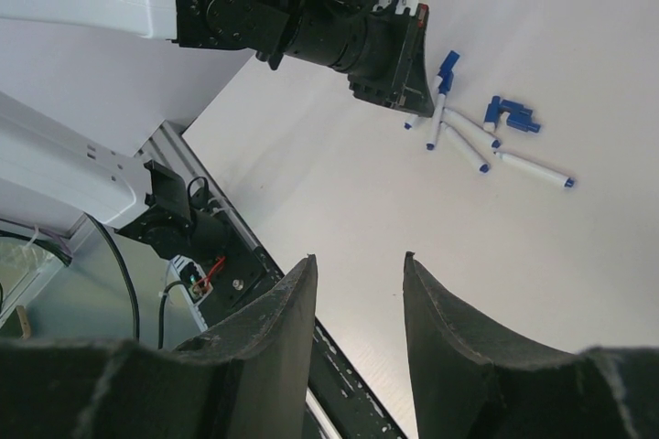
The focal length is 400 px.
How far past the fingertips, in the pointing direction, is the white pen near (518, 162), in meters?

About 0.218 meters.

